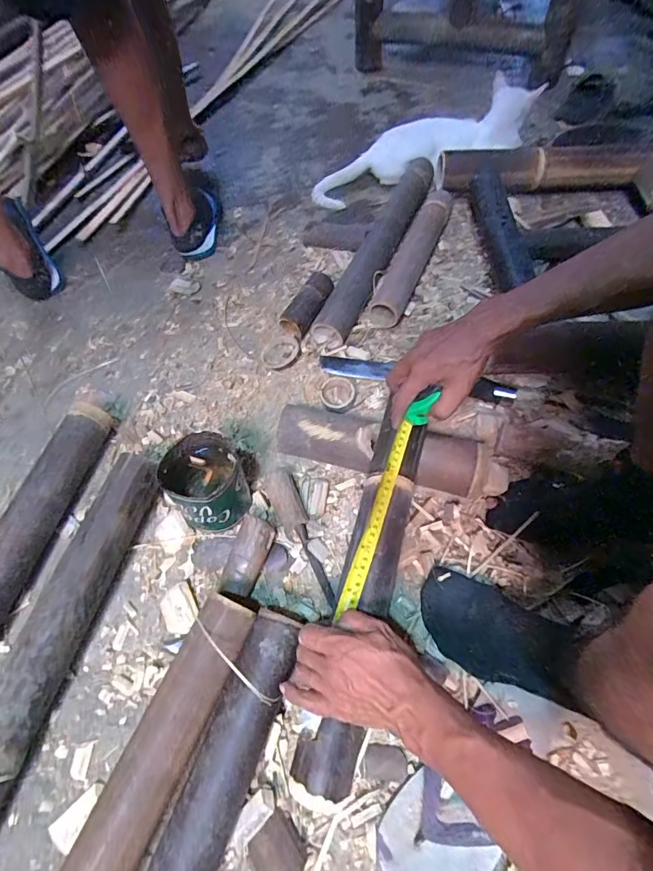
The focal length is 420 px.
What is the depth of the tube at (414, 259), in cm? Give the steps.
Endpoints: (442, 191), (376, 328)
Physical span ≈ 31.0 cm
Span in pixels = sqrt((442 - 376)^2 + (328 - 191)^2) = 152 px
Distance = focal length * physical span / span in pixels = 420 * 31.0 / 152 = 85.7 cm
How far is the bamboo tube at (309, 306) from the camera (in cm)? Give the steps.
Endpoints: (326, 274), (287, 332)
Physical span ≈ 13.2 cm
Span in pixels = sqrt((326 - 287)^2 + (332 - 274)^2) = 70 px
Distance = focal length * physical span / span in pixels = 420 * 13.2 / 70 = 79.2 cm
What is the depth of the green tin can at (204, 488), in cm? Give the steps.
Endpoints: (175, 443), (240, 521)
Physical span ≈ 14.4 cm
Span in pixels = sqrt((240 - 175)^2 + (521 - 443)^2) = 102 px
Distance = focal length * physical span / span in pixels = 420 * 14.4 / 102 = 59.3 cm
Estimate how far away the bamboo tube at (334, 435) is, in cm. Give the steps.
Endpoints: (277, 427), (372, 449)
Physical span ≈ 15.3 cm
Span in pixels = sqrt((372 - 277)^2 + (449 - 427)^2) = 98 px
Distance = focal length * physical span / span in pixels = 420 * 15.3 / 98 = 65.6 cm
